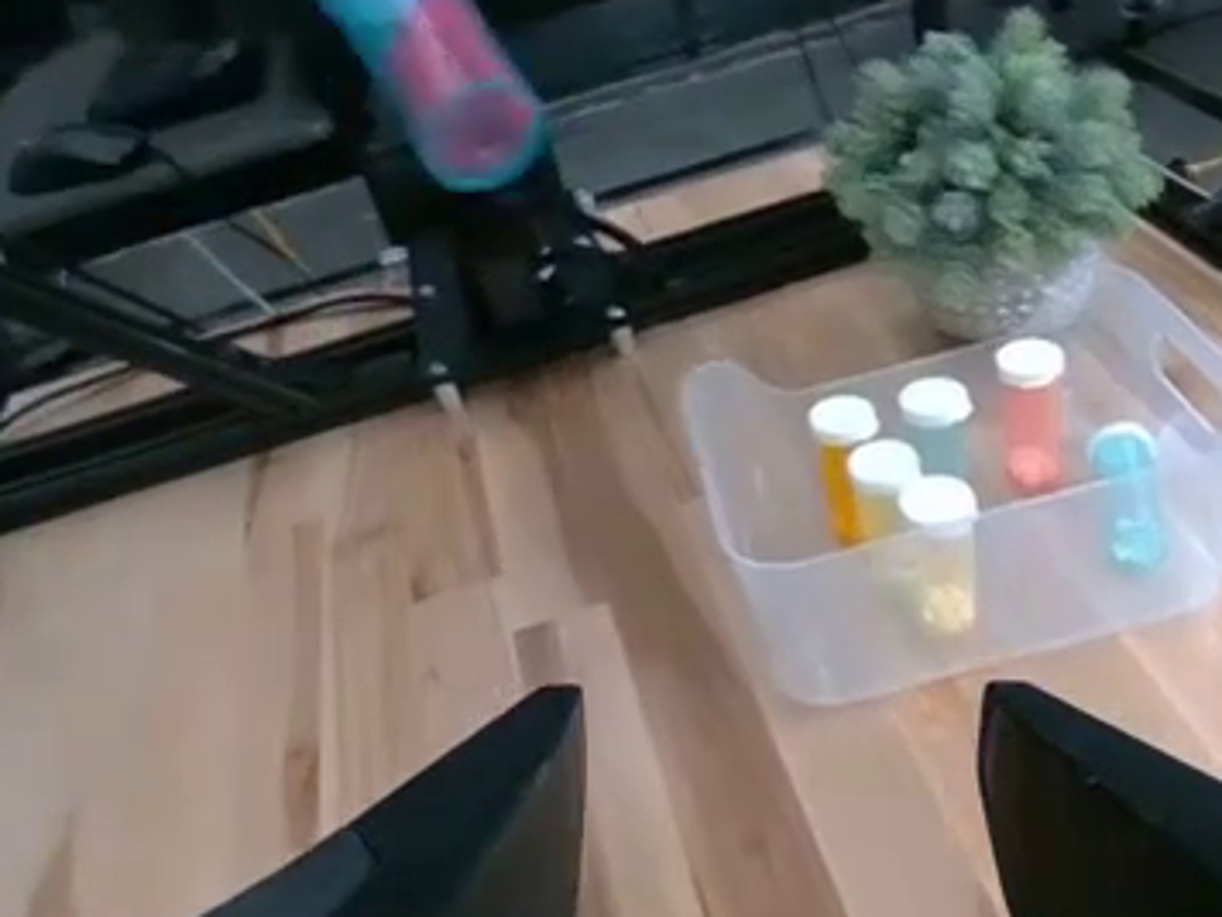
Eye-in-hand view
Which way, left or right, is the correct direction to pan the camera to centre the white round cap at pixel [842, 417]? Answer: right
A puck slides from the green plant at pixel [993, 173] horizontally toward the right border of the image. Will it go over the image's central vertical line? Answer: no
